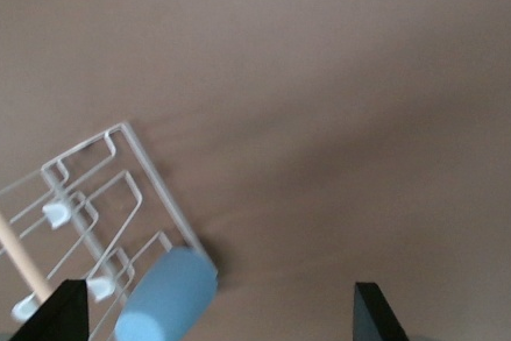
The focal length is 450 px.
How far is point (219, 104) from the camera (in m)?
0.50
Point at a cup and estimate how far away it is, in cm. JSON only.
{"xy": [167, 305], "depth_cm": 44.2}
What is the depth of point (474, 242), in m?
0.50
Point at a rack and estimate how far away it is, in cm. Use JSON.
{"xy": [96, 219], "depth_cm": 57.0}
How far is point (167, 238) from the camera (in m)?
0.56
